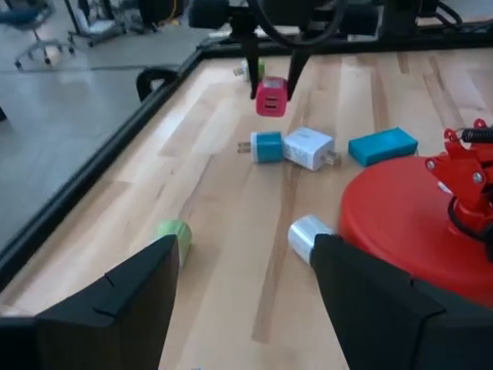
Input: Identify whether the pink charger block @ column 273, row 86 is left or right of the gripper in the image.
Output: In this image, the pink charger block @ column 273, row 86 sits on the gripper's right.
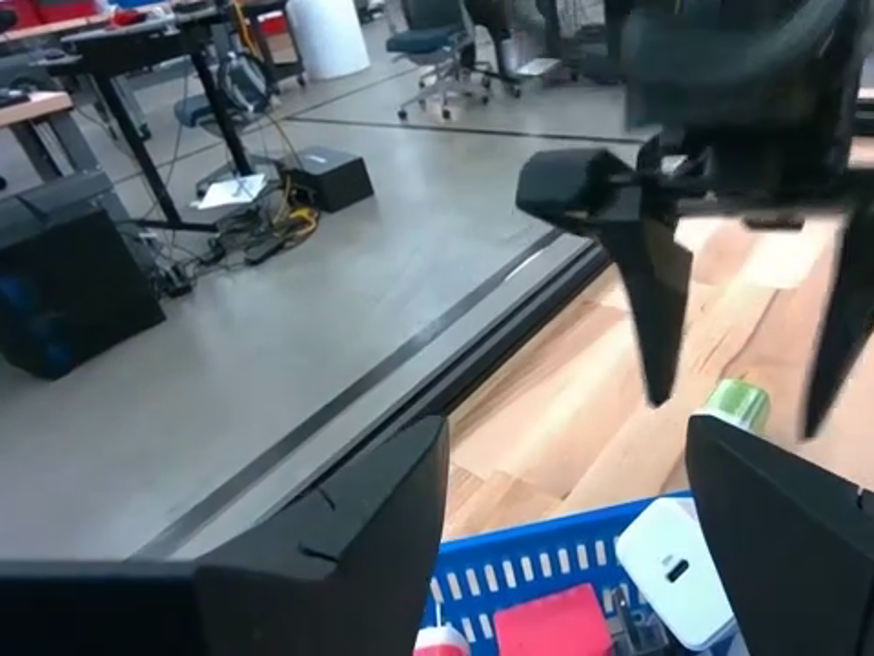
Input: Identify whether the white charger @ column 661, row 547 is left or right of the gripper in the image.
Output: In this image, the white charger @ column 661, row 547 sits on the gripper's right.
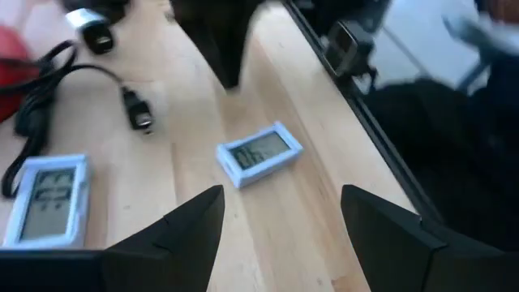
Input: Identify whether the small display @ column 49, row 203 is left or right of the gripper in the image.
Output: In this image, the small display @ column 49, row 203 sits on the gripper's left.
